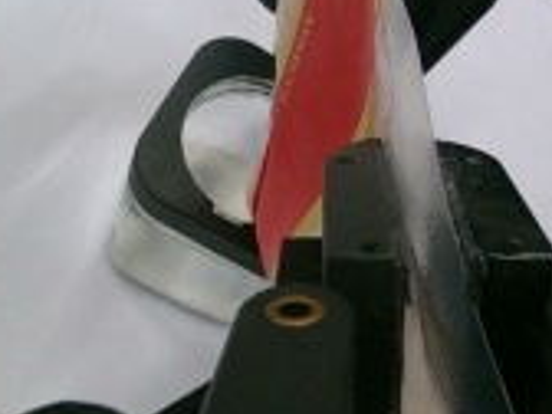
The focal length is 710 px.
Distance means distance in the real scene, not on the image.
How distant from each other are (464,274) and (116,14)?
290 millimetres

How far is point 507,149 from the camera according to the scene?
0.39m

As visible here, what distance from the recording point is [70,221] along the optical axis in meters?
0.30

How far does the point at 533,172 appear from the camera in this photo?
38.9 centimetres

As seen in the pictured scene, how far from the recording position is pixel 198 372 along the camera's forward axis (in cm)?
28.9

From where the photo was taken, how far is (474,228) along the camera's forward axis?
8.7cm

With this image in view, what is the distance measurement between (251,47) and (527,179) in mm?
200

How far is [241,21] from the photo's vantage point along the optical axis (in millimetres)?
363

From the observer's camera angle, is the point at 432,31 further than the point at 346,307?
Yes

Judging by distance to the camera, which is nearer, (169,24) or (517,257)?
(517,257)

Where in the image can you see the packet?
(340, 44)

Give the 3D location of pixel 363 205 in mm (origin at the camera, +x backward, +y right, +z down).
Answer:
(-93, 12, 0)

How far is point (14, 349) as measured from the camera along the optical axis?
0.27 meters

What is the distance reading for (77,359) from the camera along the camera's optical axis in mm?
277

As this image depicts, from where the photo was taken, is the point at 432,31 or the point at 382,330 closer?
the point at 382,330

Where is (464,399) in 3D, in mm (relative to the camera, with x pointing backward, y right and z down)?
(-81, 22, 22)

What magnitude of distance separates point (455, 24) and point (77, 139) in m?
0.17

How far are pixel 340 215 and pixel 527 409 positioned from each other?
0.03 m

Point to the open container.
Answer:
(205,182)
